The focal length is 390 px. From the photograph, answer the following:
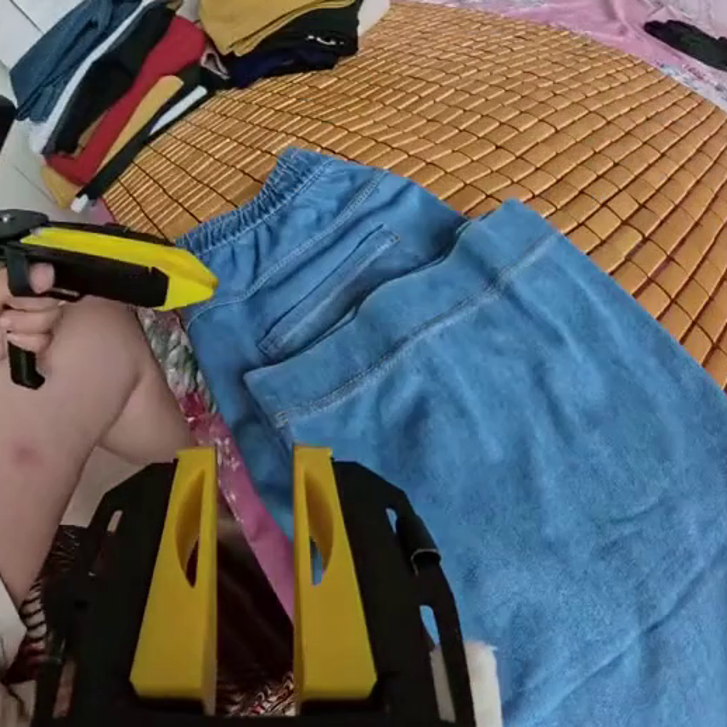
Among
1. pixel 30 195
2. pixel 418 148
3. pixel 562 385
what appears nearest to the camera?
pixel 562 385

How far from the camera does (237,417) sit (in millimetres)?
281

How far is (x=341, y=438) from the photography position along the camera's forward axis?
25.1cm

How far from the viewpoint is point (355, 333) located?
11.20 inches

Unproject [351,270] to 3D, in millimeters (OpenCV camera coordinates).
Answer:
(-8, -76, 326)

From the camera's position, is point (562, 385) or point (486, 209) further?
point (486, 209)

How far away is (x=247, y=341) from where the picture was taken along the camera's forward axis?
309 millimetres

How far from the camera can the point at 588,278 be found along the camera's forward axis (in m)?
0.282

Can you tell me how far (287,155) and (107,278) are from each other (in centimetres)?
26.5

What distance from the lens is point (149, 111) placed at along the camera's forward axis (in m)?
0.585

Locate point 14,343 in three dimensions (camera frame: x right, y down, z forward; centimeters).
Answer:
(-22.4, -2.6, 19.2)

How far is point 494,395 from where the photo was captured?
0.815 feet

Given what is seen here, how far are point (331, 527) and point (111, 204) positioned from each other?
72.0cm

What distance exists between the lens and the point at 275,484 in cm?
25.5

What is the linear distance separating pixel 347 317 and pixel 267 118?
450 millimetres

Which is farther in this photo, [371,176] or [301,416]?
[371,176]

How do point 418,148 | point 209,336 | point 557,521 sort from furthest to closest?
point 418,148
point 209,336
point 557,521

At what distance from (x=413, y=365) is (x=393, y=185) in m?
0.182

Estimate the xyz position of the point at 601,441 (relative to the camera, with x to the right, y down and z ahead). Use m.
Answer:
(0.149, 0.039, 0.224)

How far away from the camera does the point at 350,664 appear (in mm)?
53

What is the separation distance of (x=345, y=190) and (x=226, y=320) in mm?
165

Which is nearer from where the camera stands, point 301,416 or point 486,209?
point 301,416

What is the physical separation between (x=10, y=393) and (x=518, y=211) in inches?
17.07
